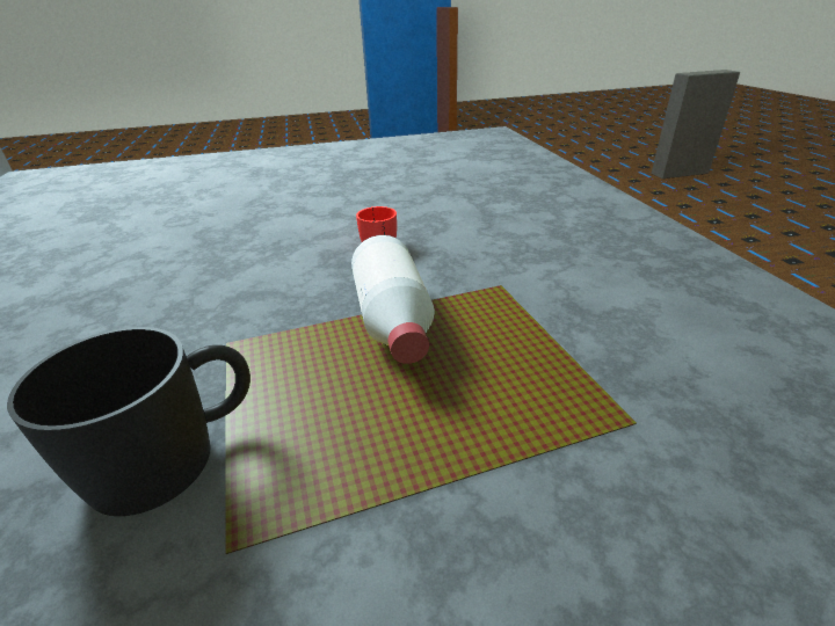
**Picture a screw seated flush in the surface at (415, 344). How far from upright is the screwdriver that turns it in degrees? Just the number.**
90

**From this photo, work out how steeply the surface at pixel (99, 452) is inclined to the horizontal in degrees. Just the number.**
89

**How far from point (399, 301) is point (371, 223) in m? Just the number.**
0.198

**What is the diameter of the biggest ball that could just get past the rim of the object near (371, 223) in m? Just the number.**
0.043

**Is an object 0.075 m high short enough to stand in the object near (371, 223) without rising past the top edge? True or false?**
False

